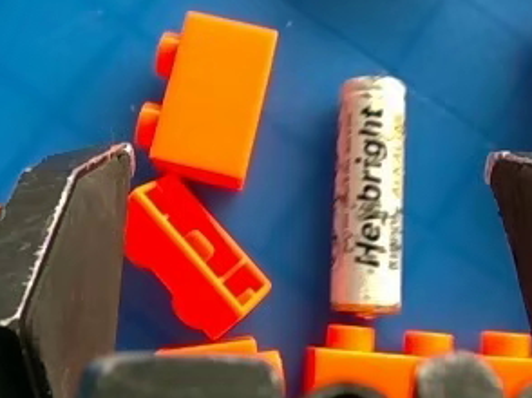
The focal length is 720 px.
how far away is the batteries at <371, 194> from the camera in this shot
15.3 centimeters

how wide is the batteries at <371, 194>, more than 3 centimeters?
no

